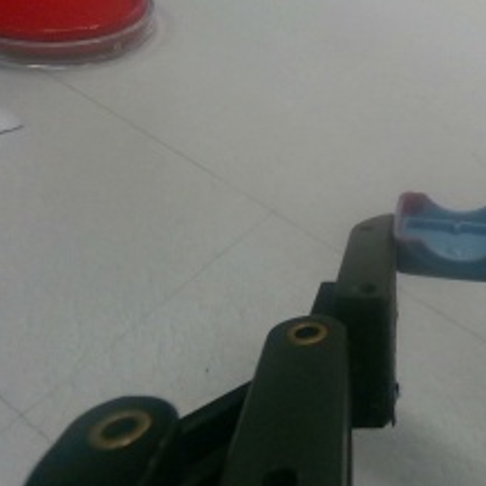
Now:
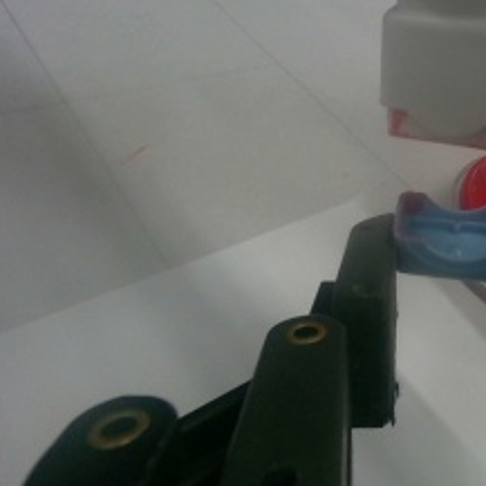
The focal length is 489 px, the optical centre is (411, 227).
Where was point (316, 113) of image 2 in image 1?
out of view
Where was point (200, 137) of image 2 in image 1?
out of view
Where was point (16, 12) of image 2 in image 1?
out of view
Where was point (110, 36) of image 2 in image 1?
out of view
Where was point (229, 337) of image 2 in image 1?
out of view
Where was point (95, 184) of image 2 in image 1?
out of view
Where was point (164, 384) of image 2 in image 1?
out of view
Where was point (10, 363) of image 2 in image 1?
out of view
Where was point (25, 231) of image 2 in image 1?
out of view
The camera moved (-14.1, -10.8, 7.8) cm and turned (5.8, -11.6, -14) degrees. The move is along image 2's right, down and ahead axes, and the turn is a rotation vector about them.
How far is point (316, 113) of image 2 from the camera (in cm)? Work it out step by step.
Match in image 1: out of view, so can't triangulate
Estimated depth ~ 21.5 cm
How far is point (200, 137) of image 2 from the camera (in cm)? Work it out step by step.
Match in image 1: out of view, so can't triangulate
Estimated depth ~ 18.7 cm
